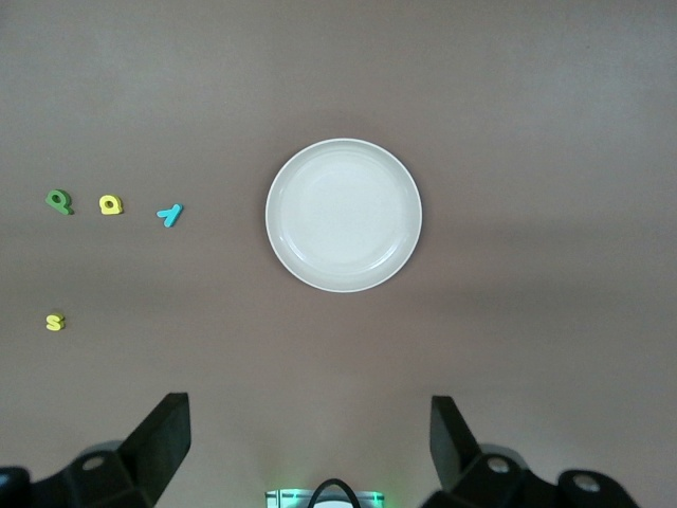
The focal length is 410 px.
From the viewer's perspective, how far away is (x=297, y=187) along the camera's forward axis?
525 mm

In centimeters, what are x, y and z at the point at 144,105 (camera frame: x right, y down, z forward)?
(-24.4, -18.7, 50.5)

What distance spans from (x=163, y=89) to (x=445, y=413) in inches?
20.22

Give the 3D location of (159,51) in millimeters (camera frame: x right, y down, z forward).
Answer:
(-218, -245, 487)

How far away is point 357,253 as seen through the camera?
0.55 meters

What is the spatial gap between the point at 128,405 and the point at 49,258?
0.821ft

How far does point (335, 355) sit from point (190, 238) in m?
0.26

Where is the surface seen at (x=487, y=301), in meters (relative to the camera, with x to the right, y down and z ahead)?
(0.205, 0.064, 0.574)

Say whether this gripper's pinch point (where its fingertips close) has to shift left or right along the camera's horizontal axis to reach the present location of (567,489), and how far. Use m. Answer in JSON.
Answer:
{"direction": "right", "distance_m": 0.064}

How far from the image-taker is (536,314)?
0.58 meters

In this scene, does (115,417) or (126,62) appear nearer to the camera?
(126,62)

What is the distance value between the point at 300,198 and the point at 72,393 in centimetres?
47.1

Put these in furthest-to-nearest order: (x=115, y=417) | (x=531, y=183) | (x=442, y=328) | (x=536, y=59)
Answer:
(x=115, y=417), (x=442, y=328), (x=531, y=183), (x=536, y=59)

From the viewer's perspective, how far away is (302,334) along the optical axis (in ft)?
1.94

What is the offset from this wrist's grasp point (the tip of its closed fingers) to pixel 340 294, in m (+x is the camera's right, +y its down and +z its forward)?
(0.009, -0.005, 0.410)

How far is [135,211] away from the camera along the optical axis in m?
0.54

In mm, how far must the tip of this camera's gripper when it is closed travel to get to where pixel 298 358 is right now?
452

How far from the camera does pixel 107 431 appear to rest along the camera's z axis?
644 millimetres

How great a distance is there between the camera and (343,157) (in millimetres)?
512

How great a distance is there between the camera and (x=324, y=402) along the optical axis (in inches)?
24.58

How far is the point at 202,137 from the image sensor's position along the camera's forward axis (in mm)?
515

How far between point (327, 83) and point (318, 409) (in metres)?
0.47

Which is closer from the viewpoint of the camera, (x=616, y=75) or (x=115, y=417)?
(x=616, y=75)

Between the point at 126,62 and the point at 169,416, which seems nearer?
the point at 169,416

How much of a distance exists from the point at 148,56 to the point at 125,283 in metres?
0.30

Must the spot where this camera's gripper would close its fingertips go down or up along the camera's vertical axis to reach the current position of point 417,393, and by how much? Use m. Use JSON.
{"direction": "down", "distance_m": 0.148}

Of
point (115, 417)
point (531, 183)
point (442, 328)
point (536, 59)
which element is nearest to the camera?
point (536, 59)
